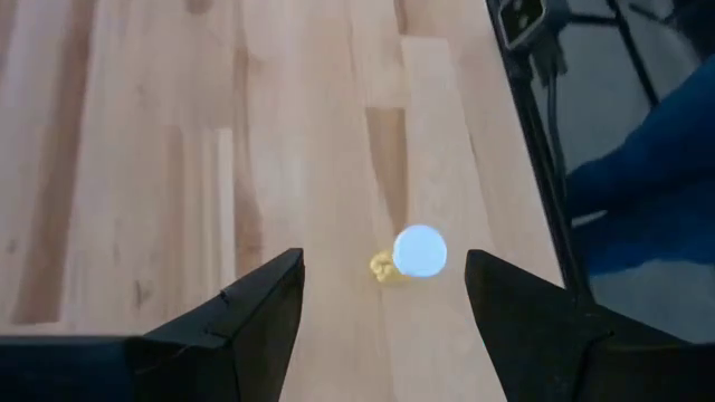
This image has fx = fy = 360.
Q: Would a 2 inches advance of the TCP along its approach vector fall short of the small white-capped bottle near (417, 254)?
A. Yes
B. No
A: A
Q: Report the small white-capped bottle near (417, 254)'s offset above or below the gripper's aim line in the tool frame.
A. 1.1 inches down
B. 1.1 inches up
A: A
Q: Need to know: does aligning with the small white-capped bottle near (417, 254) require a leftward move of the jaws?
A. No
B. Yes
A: A
